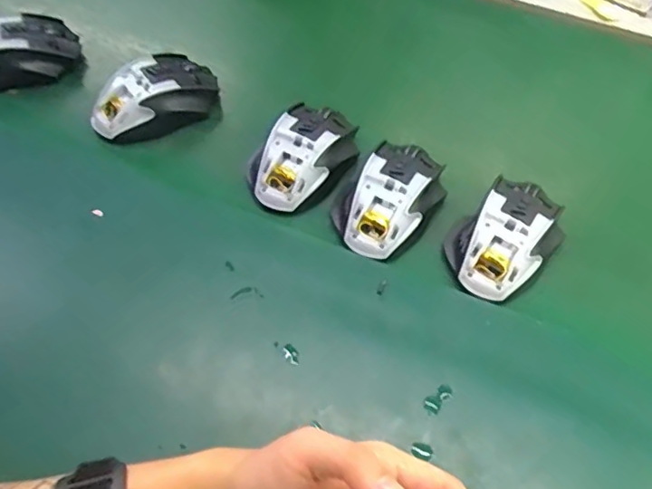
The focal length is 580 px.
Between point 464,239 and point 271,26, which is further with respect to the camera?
point 271,26

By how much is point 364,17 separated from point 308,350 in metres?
0.580

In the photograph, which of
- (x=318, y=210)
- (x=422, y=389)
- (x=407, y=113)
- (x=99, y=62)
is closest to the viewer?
(x=422, y=389)

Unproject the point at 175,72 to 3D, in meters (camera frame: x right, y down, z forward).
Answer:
(-0.134, -0.153, 0.518)

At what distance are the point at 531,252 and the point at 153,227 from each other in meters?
0.297

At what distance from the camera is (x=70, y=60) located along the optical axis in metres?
0.599

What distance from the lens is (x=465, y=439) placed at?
1.238ft

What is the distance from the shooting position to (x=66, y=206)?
483 mm

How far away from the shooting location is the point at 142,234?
0.474 meters

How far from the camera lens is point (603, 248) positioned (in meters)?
0.892

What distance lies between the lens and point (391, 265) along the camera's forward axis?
0.448 meters

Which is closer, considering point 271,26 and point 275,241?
point 275,241

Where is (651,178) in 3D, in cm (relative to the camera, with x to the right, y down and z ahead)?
(45.9, -9.3, 81.8)

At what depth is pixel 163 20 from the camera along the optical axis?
27.36 inches

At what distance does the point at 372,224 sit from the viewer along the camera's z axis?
45.0 cm

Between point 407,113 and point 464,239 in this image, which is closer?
point 464,239

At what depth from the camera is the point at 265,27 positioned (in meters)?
0.775

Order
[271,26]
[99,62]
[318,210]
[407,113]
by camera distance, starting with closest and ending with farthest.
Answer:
[318,210] < [99,62] < [271,26] < [407,113]

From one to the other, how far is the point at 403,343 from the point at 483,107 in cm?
56.4

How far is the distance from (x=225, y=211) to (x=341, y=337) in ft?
0.480

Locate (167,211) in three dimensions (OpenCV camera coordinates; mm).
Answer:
(-130, -27, 477)

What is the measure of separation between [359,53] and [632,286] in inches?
22.28

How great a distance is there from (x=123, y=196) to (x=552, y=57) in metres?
0.597
